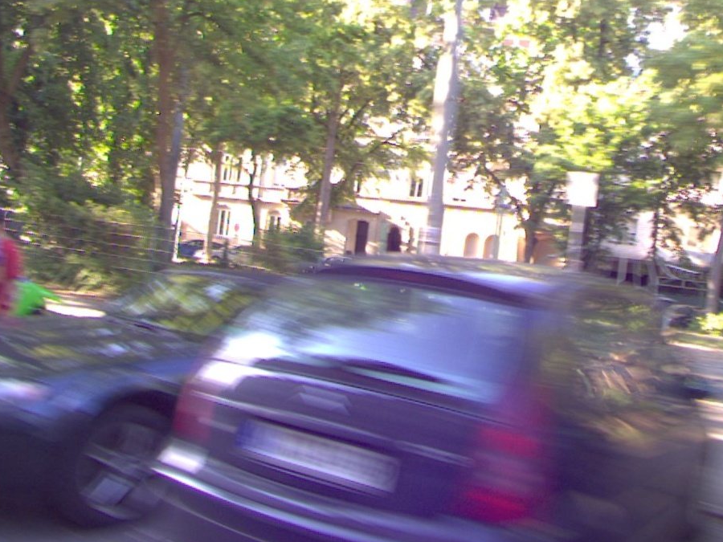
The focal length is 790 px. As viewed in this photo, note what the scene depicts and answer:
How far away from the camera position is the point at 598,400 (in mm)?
2854

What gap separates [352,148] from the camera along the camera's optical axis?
42.8 meters

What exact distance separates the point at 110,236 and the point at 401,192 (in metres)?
36.6

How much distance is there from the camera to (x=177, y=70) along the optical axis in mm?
20215

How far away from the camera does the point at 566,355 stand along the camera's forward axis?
2.76m

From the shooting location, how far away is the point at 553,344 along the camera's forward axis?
272cm

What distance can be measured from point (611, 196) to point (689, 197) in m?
13.3

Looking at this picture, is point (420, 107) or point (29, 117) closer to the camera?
point (29, 117)

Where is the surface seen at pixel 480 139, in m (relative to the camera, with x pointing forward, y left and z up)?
(32.12, -4.91, 5.17)

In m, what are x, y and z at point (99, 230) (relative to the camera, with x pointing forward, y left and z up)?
(15.94, 4.93, 0.75)

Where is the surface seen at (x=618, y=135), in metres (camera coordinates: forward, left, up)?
(21.91, -7.34, 3.74)

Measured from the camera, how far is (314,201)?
143 feet

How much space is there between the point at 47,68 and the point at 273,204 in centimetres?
3045

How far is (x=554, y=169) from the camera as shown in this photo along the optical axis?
22274 mm

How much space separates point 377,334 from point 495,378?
1.54 ft

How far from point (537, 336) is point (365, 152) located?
43.0 metres

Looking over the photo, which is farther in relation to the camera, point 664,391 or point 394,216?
point 394,216

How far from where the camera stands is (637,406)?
3221 millimetres

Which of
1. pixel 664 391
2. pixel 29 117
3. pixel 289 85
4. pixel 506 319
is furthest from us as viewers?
pixel 29 117

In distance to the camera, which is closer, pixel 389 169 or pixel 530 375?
pixel 530 375

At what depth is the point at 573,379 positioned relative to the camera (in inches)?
107

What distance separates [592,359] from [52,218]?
16.1m

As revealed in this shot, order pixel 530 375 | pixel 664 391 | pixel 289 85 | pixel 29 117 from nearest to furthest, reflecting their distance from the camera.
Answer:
pixel 530 375 → pixel 664 391 → pixel 289 85 → pixel 29 117
